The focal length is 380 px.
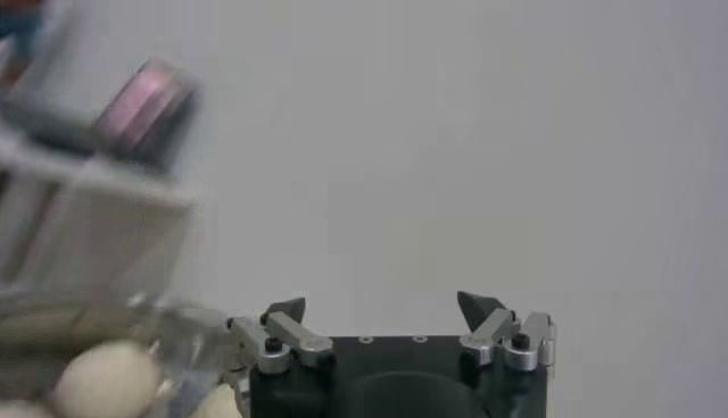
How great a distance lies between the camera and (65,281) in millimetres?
1121

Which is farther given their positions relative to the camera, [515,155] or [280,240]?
[280,240]

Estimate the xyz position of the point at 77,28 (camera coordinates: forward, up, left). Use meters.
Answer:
(1.491, 0.752, 1.162)

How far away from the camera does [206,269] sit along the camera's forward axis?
0.822 m

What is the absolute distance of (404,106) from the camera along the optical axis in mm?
663

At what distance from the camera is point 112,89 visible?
1240mm

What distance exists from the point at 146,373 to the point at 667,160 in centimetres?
61.2

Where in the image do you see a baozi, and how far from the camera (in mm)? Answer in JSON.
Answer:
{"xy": [108, 381], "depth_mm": 316}

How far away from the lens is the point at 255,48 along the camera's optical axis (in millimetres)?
907

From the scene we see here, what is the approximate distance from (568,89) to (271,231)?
0.567 meters

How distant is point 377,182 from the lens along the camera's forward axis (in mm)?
658

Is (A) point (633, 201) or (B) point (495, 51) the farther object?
(B) point (495, 51)

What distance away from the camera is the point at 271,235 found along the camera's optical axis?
0.752 m

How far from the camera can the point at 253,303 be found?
73.7 centimetres

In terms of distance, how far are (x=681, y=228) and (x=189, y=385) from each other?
22.60 inches

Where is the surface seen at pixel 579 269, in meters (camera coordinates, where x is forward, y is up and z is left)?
(0.465, -0.067, -0.266)

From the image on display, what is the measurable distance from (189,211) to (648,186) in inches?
34.90

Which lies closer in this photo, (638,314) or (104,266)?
(638,314)
